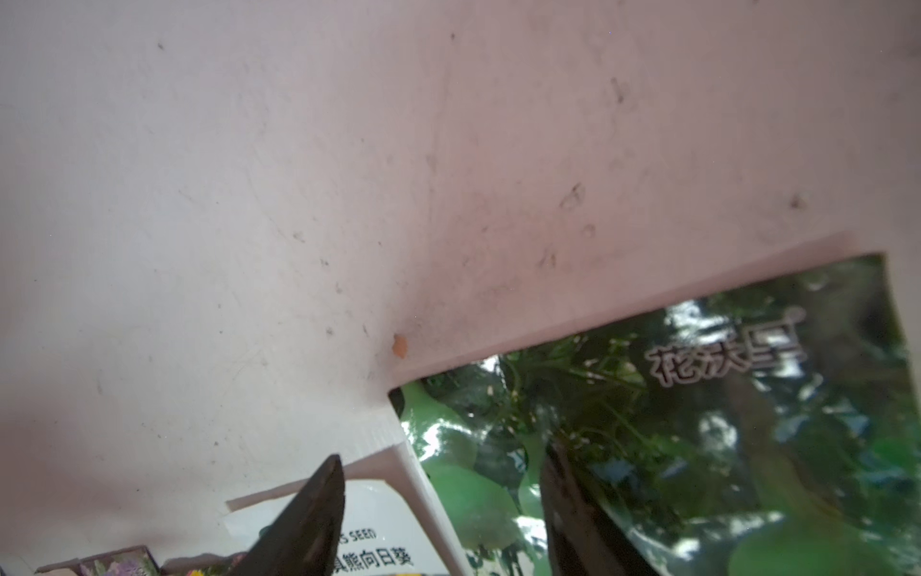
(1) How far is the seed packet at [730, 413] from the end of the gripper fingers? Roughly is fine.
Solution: 7 centimeters
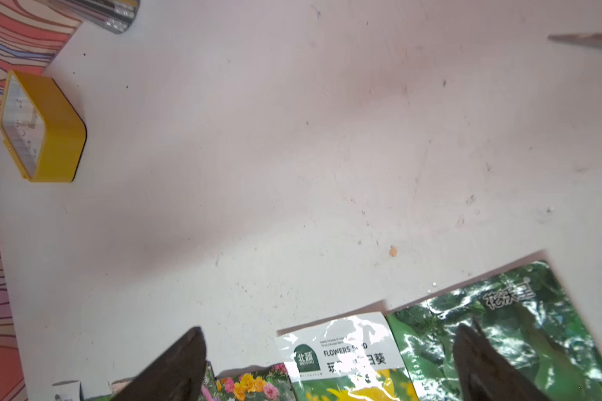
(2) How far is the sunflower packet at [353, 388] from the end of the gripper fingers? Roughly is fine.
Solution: 16 centimeters
